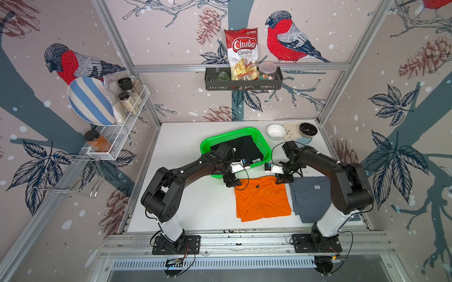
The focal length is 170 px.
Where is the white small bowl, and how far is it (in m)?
(276, 131), 1.130 m
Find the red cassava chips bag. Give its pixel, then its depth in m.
(244, 66), 0.840 m
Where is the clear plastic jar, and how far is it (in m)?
(267, 69), 0.839 m
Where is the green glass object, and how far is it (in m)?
(223, 75), 0.916 m
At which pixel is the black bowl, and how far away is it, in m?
(307, 130), 1.130 m
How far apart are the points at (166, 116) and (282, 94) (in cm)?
82.9
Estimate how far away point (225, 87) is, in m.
0.907
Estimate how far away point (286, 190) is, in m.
0.902
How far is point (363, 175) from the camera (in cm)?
49.8
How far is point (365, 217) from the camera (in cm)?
85.8
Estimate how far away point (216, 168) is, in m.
0.673
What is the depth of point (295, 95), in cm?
115.8
